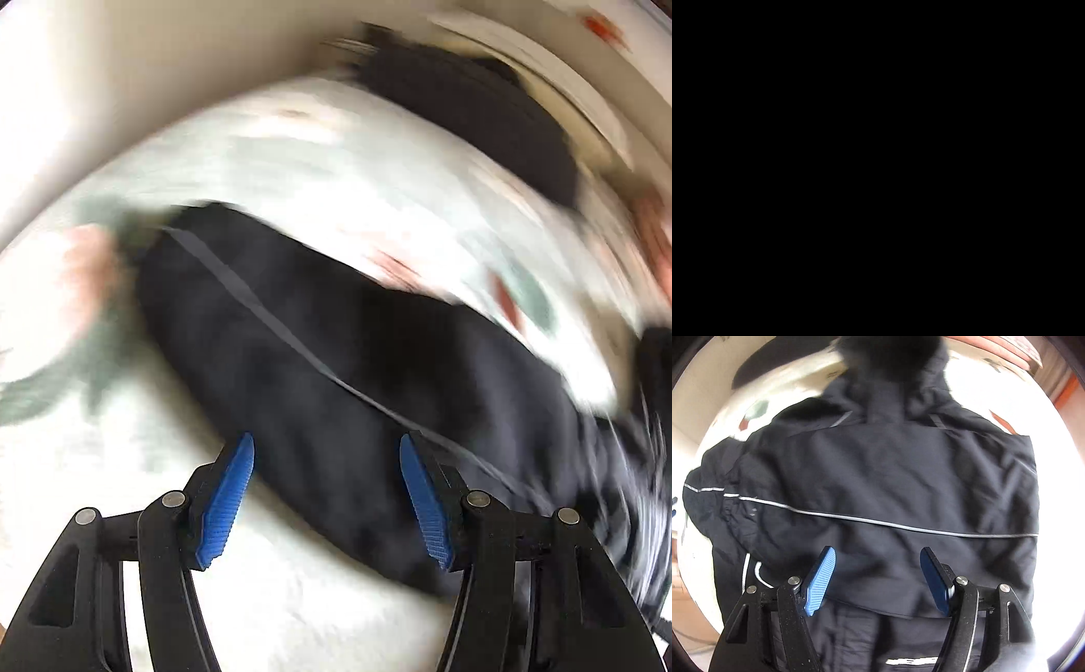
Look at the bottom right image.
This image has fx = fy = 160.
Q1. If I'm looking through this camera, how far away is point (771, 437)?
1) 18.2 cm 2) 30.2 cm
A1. 1

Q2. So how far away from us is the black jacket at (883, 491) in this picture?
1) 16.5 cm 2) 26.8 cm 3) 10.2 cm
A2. 1

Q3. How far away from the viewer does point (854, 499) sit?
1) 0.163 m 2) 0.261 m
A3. 1

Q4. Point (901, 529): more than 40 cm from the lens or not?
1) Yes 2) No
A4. 2

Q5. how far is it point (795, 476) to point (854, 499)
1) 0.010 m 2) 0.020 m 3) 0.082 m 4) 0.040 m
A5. 3

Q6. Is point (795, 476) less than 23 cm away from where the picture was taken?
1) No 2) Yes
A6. 2

